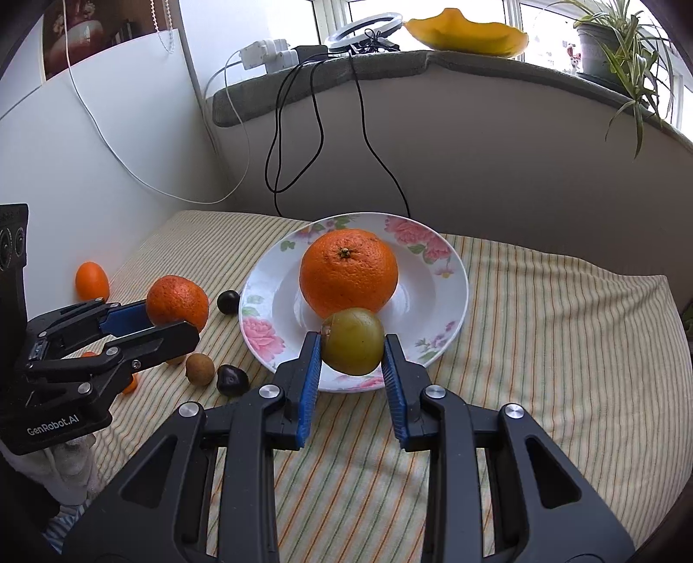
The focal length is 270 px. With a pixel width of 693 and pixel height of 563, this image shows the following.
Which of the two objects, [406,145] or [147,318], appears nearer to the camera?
[147,318]

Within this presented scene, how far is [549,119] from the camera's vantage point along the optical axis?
0.753ft

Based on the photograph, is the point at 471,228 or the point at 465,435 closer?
the point at 465,435

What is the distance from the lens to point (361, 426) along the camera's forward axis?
153 mm

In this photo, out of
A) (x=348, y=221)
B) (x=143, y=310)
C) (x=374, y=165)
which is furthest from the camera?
(x=374, y=165)

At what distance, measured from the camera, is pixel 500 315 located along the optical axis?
19.1 centimetres

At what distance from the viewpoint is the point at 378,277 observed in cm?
17.4

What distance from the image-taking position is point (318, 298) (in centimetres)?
18.0

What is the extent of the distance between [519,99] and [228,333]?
43.0 centimetres

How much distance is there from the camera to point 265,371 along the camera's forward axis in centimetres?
19.2

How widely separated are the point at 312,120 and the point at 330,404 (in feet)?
1.27

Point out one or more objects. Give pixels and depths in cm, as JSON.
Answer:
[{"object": "green plum", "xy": [353, 341], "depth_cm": 10.7}, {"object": "floral plate", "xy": [450, 277], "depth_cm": 19.4}]

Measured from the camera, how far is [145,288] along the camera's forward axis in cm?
29.2

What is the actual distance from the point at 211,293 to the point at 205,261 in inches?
2.65

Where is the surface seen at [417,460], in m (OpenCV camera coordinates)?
(0.042, 0.114, 0.130)

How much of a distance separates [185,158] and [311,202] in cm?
29.3

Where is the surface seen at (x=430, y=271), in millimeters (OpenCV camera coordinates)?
(67, -2, 212)

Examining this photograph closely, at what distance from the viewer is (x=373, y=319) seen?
0.11 m
